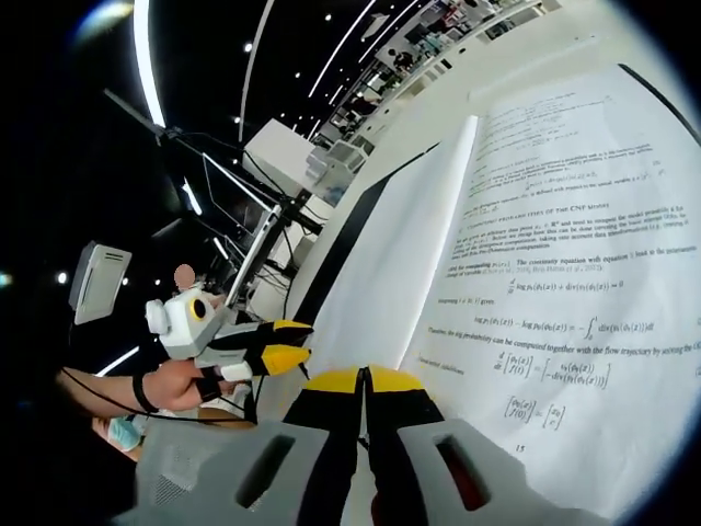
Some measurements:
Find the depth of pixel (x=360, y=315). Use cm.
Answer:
I'd estimate 18.4 cm.
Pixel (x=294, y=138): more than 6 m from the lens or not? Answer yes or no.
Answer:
no
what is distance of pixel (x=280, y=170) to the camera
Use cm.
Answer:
Close to 391.4 cm.
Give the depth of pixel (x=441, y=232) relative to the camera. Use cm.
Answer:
Pixel (x=441, y=232) sits about 14.8 cm away.
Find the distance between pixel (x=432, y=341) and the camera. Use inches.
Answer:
Roughly 4.2 in from the viewpoint.
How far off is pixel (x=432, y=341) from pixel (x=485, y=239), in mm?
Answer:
Just about 60 mm.
